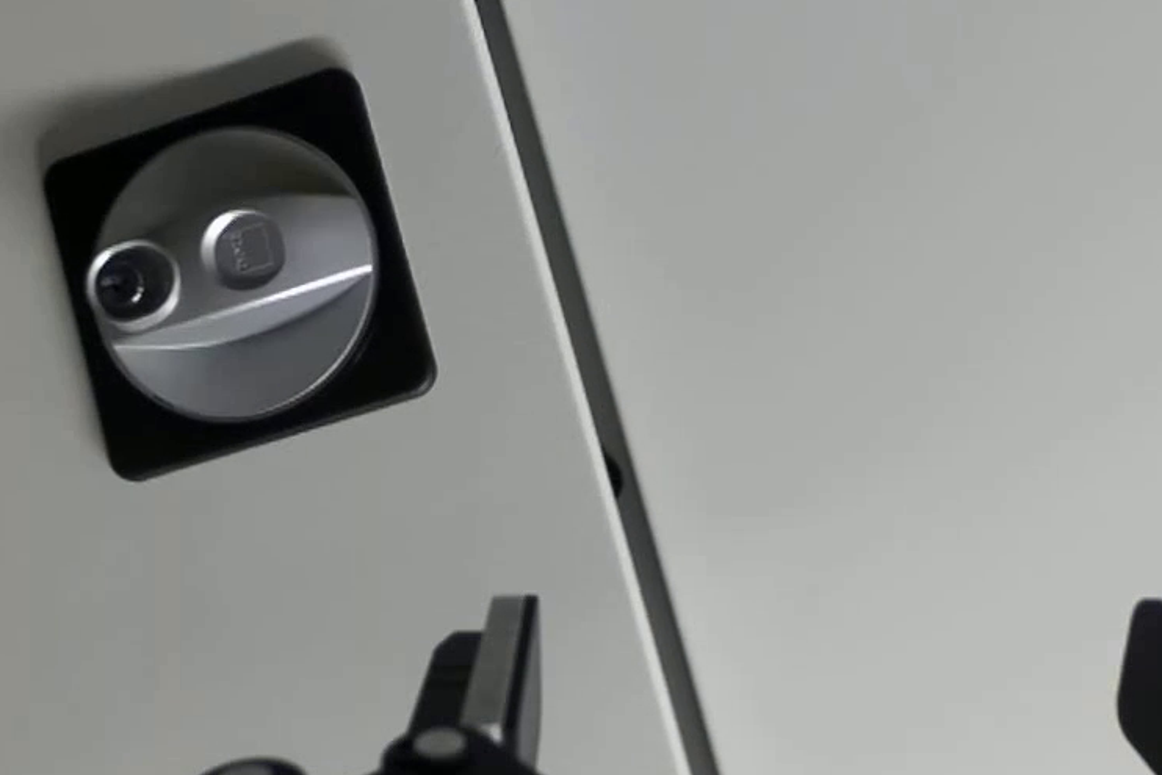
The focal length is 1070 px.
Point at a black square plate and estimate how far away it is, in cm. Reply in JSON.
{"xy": [241, 277], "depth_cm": 26.7}
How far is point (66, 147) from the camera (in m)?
0.286
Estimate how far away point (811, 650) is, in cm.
26.9
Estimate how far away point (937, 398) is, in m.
0.270
